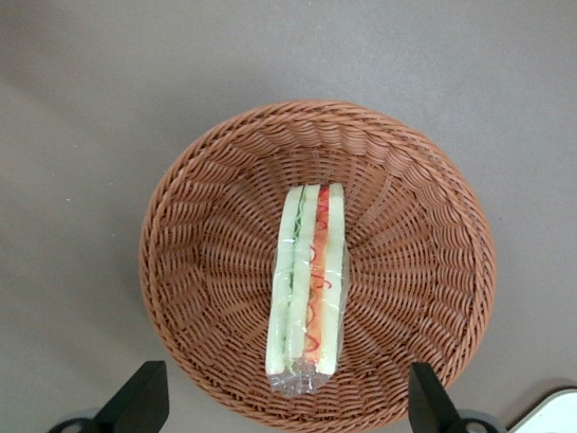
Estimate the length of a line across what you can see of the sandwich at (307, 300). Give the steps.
Actual span ≈ 15.9 cm
Edges: (299, 394), (319, 185)
Span in pixels = √((319 - 299)² + (394 - 185)²) = 210 px
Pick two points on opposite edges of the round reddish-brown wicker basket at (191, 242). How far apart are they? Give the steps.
Actual span ≈ 28.6 cm
Edges: (177, 361), (456, 170)
Span in pixels = √((456 - 177)² + (361 - 170)²) = 338 px
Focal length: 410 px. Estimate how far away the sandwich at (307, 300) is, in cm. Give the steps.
Distance from the camera = focal length × actual span / span in pixels = 410 × 15.9 / 210 = 31.0 cm
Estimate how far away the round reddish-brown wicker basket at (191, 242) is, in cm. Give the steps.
Distance from the camera = focal length × actual span / span in pixels = 410 × 28.6 / 338 = 34.7 cm
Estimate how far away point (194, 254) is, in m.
0.380
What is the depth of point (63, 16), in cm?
34.5
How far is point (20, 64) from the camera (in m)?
0.359
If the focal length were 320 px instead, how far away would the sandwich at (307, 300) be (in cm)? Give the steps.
Distance from the camera = focal length × actual span / span in pixels = 320 × 15.9 / 210 = 24.2 cm
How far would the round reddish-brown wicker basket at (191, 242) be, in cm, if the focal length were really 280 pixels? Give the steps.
Distance from the camera = focal length × actual span / span in pixels = 280 × 28.6 / 338 = 23.7 cm
